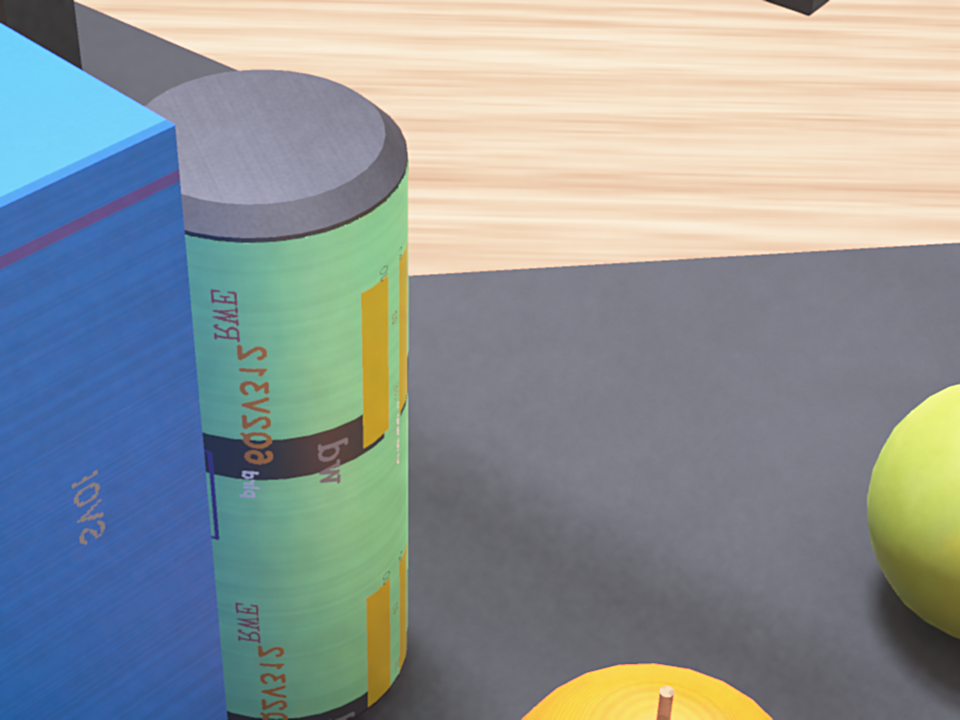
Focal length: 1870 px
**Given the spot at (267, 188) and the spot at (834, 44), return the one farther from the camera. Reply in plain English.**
Looking at the spot at (267, 188) and the spot at (834, 44), the one further back is the spot at (834, 44).

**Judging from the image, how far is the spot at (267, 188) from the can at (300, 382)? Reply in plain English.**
The vector from the spot at (267, 188) to the can at (300, 382) has a length of 3.7 centimeters.

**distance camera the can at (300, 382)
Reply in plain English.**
The depth of the can at (300, 382) is 33.0 centimeters.

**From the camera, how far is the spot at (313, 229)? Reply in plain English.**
The depth of the spot at (313, 229) is 31.2 centimeters.

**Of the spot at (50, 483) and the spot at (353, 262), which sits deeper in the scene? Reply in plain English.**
Of the spot at (50, 483) and the spot at (353, 262), the one farther from the camera is the spot at (353, 262).

